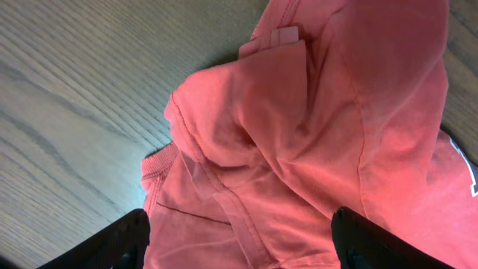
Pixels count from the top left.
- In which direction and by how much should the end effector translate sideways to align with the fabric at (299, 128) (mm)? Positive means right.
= 41
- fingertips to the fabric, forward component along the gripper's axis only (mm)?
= 83
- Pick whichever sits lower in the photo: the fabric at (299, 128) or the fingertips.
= the fingertips
